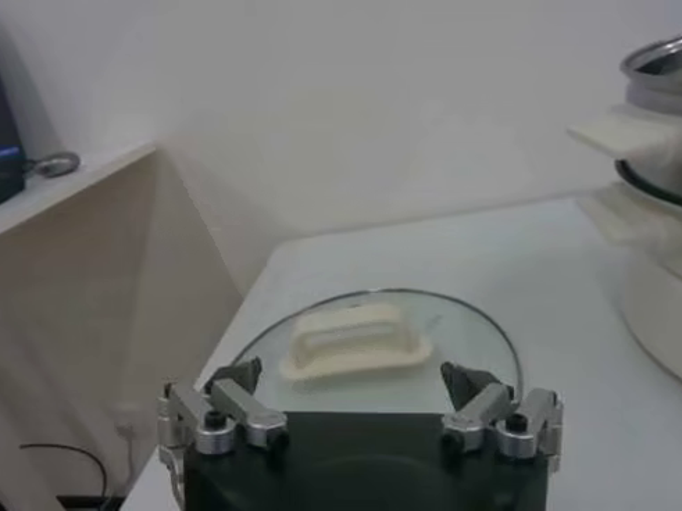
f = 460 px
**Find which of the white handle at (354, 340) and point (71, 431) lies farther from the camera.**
That would be point (71, 431).

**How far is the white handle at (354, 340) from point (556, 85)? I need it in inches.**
About 18.2 in apart.

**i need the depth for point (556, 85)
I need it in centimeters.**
I'd estimate 61.3 cm.

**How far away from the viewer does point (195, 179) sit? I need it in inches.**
Point (195, 179) sits about 29.7 in away.

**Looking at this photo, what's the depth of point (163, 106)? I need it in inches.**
Roughly 27.9 in from the viewpoint.

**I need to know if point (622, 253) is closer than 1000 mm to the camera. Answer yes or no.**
yes

